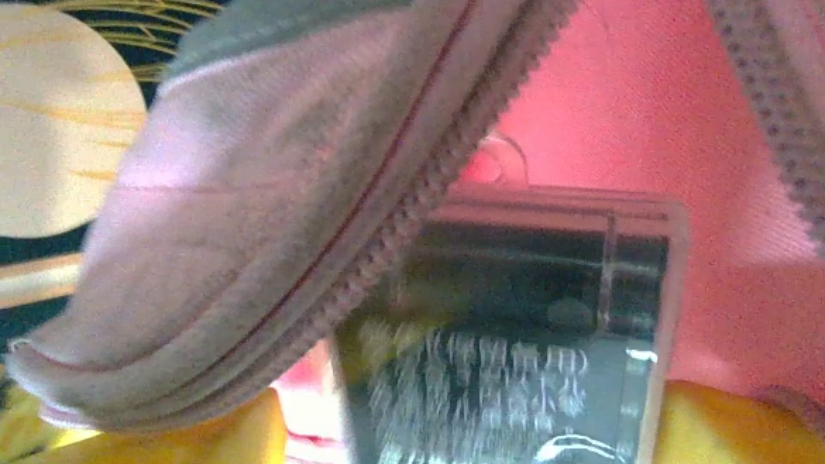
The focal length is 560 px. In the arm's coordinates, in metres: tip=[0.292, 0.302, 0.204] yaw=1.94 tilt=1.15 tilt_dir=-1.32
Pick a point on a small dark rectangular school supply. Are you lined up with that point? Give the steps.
Small dark rectangular school supply: at (508, 387)
Spot straight below the gripper: (463, 414)
Offset right in the image ≈ 0.013 m
Offset up in the image ≈ 0.014 m
Image right, in the arm's axes = (cos(yaw), sin(yaw)) = (cos(1.94), sin(1.94)) = (-0.361, 0.933)
Image up, in the arm's axes = (-sin(yaw), cos(yaw)) = (-0.933, -0.361)
Move = offset right × image right + offset up × image up = 0.013 × (-0.361, 0.933) + 0.014 × (-0.933, -0.361) = (-0.018, 0.007) m
Target = tip + move = (0.292, 0.302) + (-0.018, 0.007) = (0.274, 0.309) m
Distance to move = √((-0.018)² + 0.007²) = 0.019 m
Lined up (within 0.02 m)? 0.019 < 0.02, so yes
